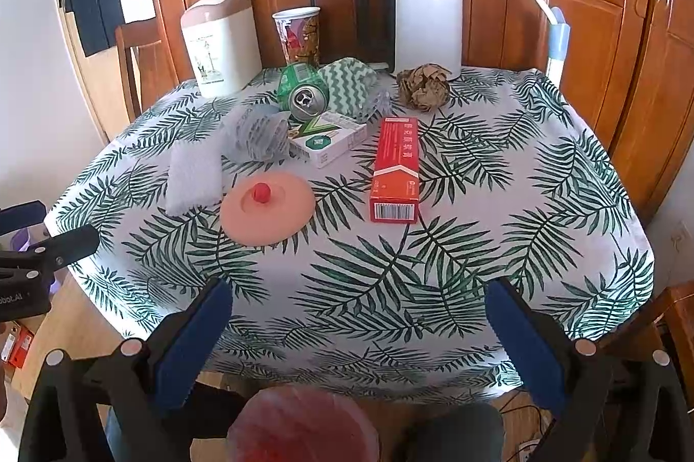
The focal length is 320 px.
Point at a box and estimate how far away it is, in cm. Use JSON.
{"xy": [395, 183], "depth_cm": 27.0}
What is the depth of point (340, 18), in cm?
56.0
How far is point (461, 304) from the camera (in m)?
0.24
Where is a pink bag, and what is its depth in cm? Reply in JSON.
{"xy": [304, 448], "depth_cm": 55.8}
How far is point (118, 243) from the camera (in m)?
0.28
